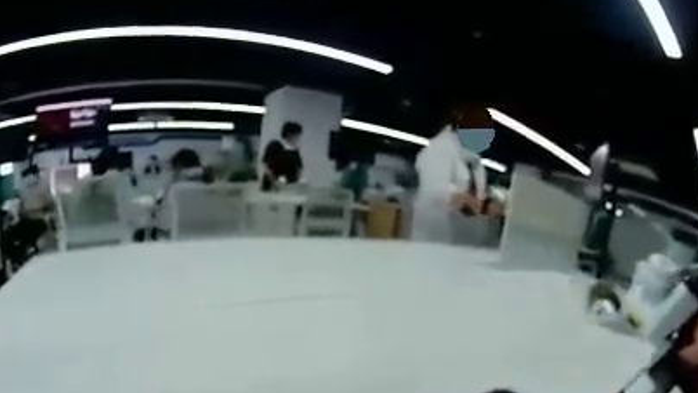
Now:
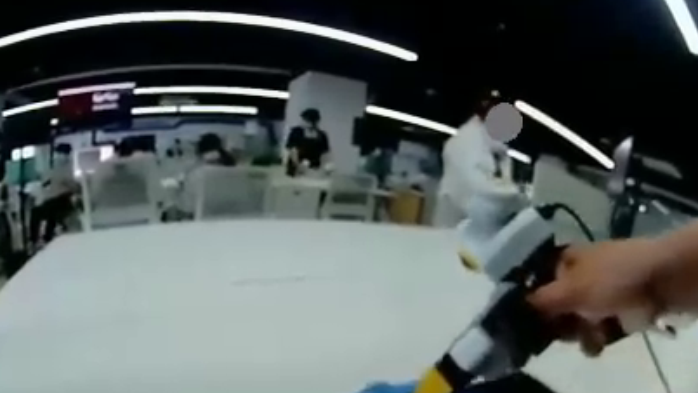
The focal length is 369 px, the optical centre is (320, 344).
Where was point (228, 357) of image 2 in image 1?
[207, 385]
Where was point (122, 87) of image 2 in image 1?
[99, 103]
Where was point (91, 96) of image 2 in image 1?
[68, 112]
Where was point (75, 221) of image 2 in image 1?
[51, 240]
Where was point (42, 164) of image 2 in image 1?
[20, 181]
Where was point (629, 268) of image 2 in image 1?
moved
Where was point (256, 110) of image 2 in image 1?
[232, 125]
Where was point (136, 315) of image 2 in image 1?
[113, 342]
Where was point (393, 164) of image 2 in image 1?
[369, 177]
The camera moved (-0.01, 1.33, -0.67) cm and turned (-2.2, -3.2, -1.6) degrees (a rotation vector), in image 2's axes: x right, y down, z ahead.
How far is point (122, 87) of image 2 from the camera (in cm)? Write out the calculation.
Same point in image 1: (99, 103)
Lens distortion: too large to triangulate
Depth by eye ≈ 199.9 cm
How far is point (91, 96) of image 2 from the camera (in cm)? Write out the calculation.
Same point in image 1: (68, 112)
Lens distortion: too large to triangulate
Depth by eye ≈ 190.1 cm
